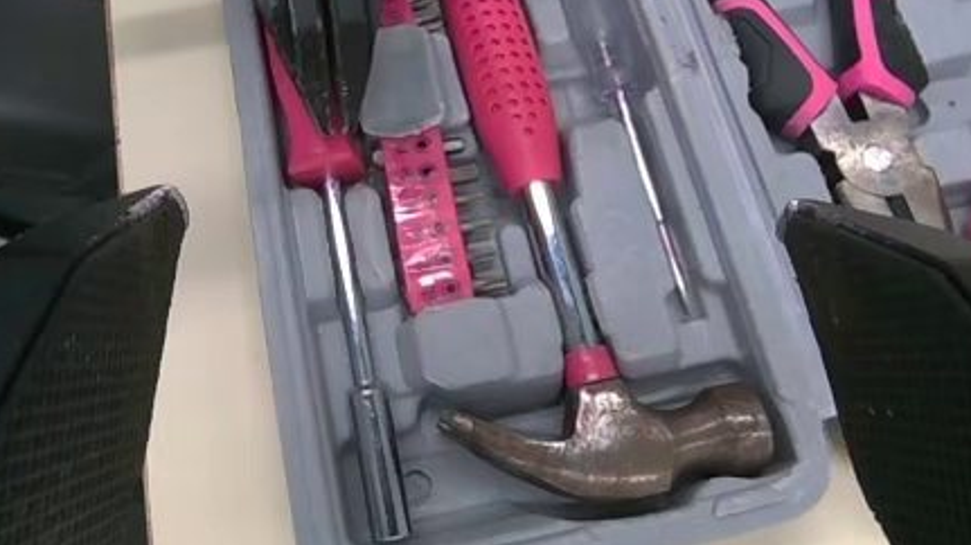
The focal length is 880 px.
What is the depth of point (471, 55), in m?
0.239
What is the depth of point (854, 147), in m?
0.228
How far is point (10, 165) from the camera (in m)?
0.384
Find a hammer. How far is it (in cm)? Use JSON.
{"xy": [625, 451], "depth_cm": 19.7}
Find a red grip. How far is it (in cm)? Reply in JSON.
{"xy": [494, 41], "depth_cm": 23.9}
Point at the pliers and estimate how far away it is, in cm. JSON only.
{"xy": [850, 120], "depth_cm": 24.0}
